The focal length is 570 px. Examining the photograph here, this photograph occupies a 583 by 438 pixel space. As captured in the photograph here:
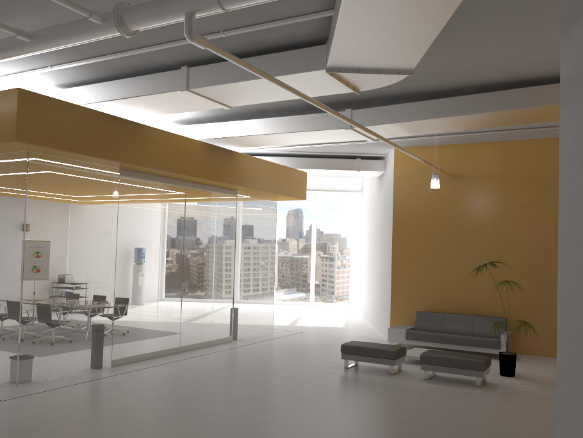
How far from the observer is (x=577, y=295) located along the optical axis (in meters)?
4.88

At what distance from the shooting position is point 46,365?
26.9 feet

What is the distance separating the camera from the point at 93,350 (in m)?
8.96

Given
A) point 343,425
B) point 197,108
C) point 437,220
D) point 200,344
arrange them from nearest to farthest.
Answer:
point 343,425 → point 197,108 → point 200,344 → point 437,220

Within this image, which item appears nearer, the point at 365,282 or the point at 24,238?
the point at 24,238

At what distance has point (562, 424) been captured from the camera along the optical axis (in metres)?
5.05

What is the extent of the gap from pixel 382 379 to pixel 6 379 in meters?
5.57

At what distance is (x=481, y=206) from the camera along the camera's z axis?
40.7ft

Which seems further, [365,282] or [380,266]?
[365,282]

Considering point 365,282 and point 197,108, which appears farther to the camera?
point 365,282

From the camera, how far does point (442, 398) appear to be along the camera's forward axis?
26.0ft

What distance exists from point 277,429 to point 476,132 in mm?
7688

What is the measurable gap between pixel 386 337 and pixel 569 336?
346 inches

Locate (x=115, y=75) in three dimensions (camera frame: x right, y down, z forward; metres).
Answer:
(-2.60, -2.11, 8.43)

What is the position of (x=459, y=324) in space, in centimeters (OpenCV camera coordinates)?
(357, 223, 1203)

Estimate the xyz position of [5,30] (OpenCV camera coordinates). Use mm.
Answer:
(-2777, -1828, 5535)

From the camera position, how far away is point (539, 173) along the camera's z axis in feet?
39.0

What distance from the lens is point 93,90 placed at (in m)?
8.51

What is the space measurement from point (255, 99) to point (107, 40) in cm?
209

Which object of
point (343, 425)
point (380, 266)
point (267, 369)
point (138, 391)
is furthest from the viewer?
point (380, 266)

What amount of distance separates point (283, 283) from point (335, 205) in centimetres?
351

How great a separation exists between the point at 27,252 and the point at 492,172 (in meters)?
9.28

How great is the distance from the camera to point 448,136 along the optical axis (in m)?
11.7
